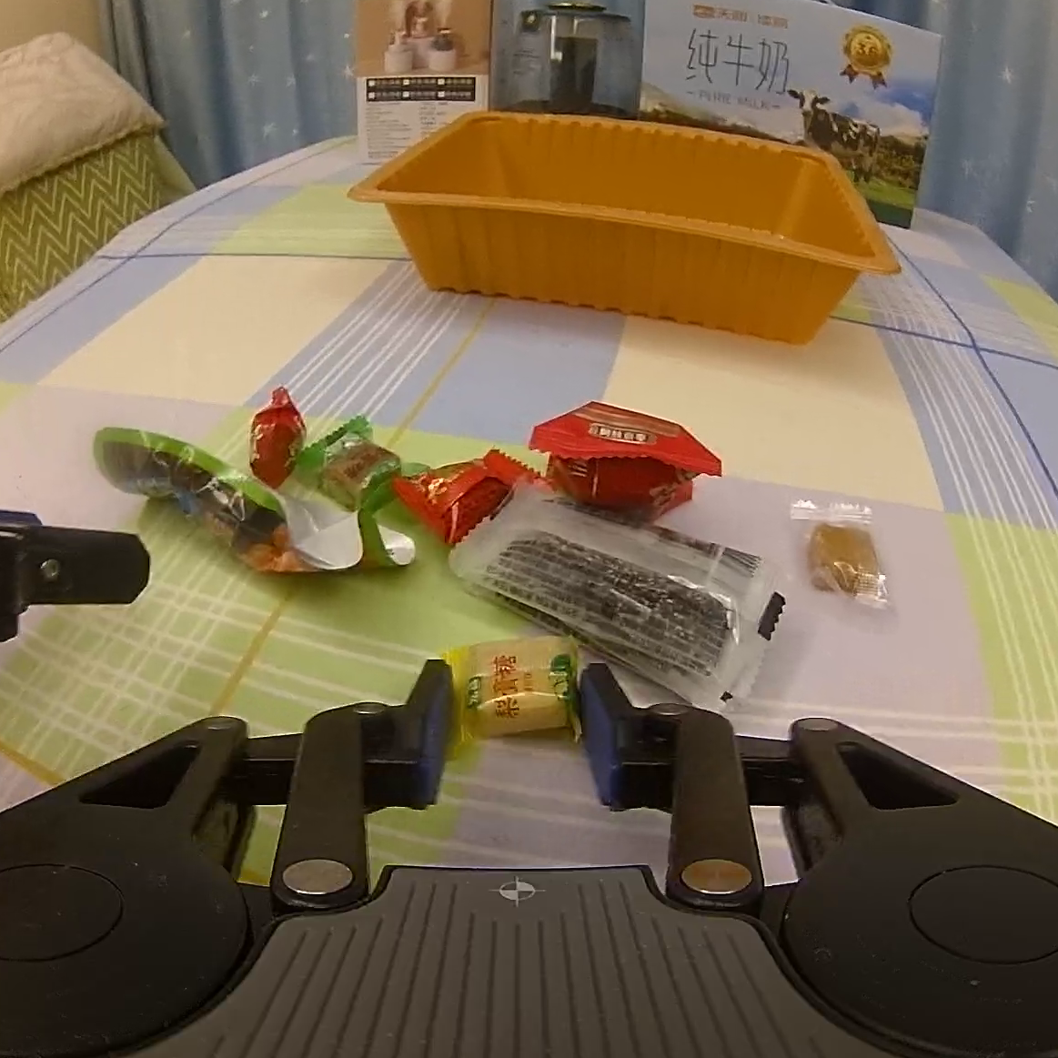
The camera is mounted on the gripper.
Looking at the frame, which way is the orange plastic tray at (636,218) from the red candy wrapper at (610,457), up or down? up
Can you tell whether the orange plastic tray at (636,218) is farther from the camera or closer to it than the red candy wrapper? farther
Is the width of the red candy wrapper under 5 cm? Yep.
